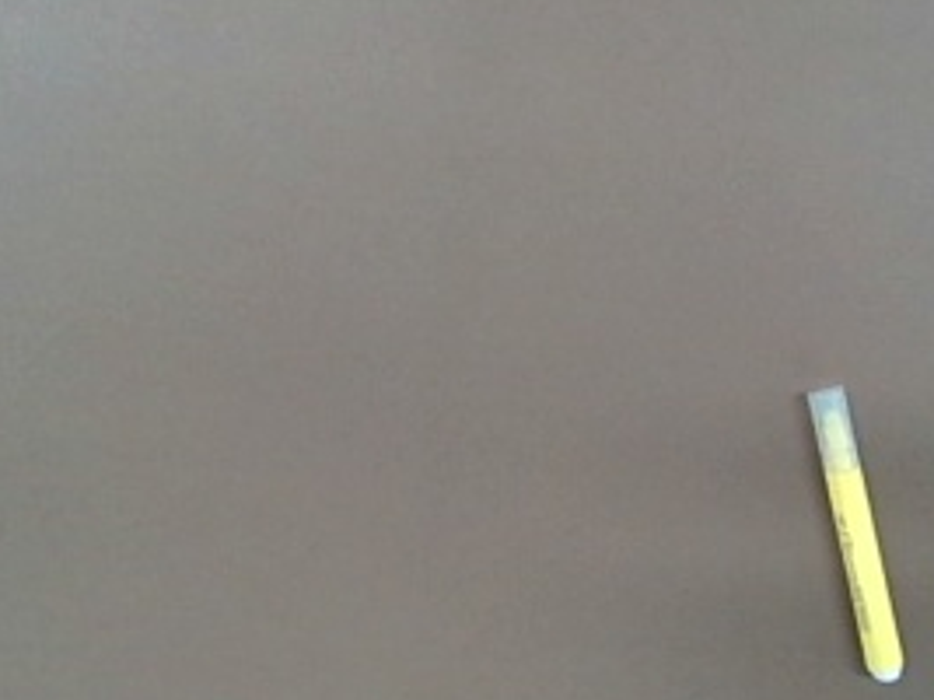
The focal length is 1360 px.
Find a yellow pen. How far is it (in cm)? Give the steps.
Pixel: (830, 407)
Opposite edges: (825, 390), (889, 681)
Size in pixels = sqrt((889 - 825)**2 + (681 - 390)**2) = 298 px
True size ~ 13.1 cm
Depth = focal length * true size / size in pixels = 1360 * 13.1 / 298 = 59.8 cm
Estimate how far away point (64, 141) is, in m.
0.56
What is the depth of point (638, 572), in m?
0.58
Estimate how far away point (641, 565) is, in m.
0.58
